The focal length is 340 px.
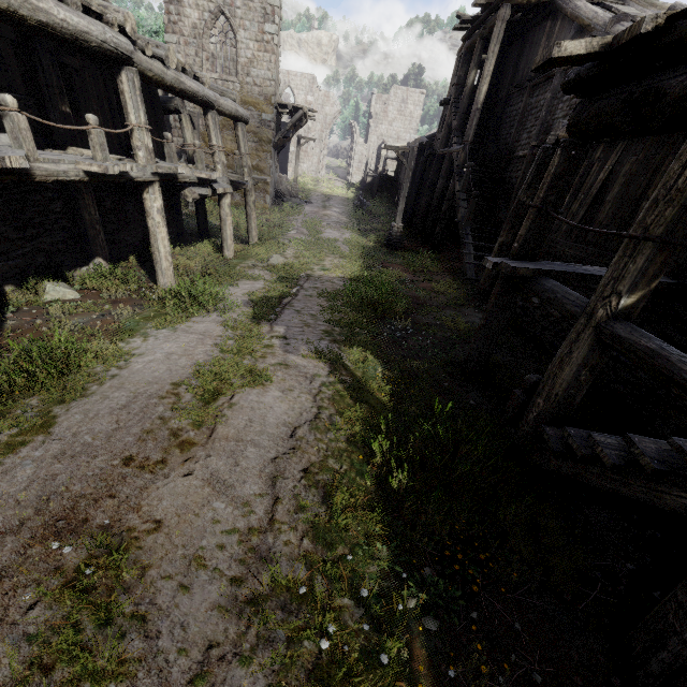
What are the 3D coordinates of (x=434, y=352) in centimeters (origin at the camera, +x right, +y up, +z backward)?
(201, -20, -760)

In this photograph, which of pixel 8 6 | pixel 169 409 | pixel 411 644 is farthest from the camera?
pixel 8 6

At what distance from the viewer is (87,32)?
596cm

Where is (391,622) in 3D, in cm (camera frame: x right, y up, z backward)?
(38, -224, -276)

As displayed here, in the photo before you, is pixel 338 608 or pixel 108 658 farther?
pixel 338 608

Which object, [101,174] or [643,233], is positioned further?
[101,174]

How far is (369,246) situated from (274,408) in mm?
14481

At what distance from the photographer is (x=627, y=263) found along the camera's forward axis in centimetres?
341

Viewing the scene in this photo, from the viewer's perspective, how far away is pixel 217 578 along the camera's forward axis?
2732 mm

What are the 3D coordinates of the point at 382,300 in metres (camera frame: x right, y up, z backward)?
(1.05, 1.16, -9.18)

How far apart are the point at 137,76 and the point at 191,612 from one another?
9.41 metres

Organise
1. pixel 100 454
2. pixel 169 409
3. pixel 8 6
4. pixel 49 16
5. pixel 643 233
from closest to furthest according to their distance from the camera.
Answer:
pixel 643 233, pixel 100 454, pixel 169 409, pixel 8 6, pixel 49 16

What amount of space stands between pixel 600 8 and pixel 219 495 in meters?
20.1

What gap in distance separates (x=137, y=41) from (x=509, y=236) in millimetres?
10571

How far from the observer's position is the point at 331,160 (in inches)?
2672

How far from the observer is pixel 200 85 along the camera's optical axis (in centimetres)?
995

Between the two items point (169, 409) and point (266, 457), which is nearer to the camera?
point (266, 457)

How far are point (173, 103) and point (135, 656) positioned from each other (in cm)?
1618

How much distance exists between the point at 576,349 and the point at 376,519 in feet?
9.50

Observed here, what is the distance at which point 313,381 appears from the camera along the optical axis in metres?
5.44

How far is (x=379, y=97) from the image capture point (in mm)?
45594

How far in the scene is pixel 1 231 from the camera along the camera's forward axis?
6.79 metres

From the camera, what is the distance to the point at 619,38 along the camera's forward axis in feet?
11.6
